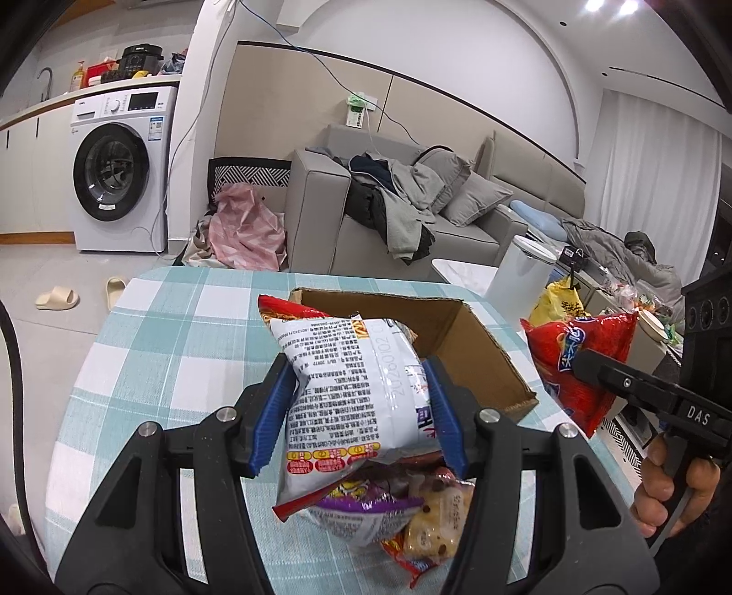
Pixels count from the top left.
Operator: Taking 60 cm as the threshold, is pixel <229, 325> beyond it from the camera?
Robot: Nope.
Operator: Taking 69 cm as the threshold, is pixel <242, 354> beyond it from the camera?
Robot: Nope.
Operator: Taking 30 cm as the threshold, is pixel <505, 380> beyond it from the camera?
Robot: Nope.
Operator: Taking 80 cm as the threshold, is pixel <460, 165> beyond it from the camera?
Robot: Yep.
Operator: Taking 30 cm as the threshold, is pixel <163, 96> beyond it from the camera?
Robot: Yep.
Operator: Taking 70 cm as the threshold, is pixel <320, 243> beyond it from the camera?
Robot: Yep.
